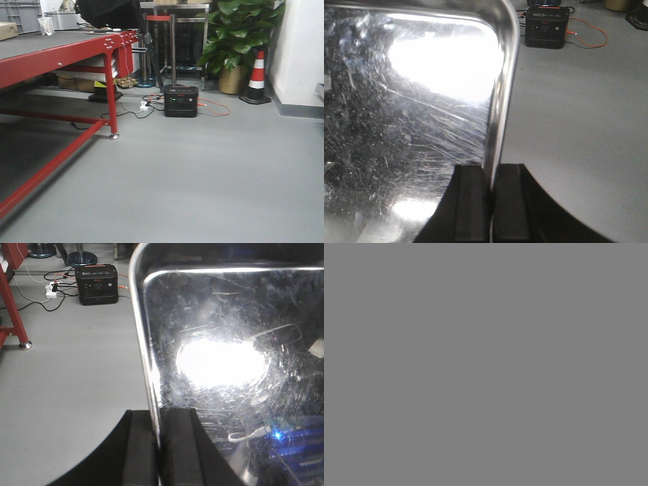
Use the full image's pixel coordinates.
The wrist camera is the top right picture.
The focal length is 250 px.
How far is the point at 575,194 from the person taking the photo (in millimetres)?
1169

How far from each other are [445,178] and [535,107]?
1.604m

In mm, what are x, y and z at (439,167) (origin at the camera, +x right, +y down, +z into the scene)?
(-34, 40, 182)

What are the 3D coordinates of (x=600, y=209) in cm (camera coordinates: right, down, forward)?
(50.7, 42.9, 112.2)

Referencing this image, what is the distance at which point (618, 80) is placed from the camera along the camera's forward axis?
6.125ft

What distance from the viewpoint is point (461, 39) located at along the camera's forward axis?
0.584 ft

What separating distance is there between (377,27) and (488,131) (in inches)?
4.49

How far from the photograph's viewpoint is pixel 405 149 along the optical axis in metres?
0.186

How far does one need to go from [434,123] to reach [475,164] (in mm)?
42

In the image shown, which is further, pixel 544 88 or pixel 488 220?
pixel 544 88

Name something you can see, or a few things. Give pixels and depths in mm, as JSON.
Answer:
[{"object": "tray", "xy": [400, 127], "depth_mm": 186}]

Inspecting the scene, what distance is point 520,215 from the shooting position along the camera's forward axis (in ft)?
0.288

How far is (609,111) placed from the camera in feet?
5.284

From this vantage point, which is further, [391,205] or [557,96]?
[557,96]

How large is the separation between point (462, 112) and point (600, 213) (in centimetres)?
114.5

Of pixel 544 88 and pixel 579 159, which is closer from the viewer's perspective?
pixel 579 159

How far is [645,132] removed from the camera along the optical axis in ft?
3.990

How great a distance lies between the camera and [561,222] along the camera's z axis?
7.6 cm
